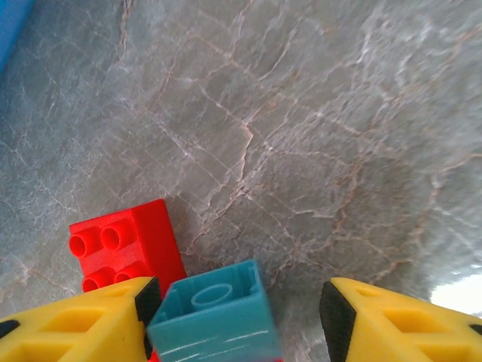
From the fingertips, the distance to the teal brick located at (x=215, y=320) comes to 19 millimetres.
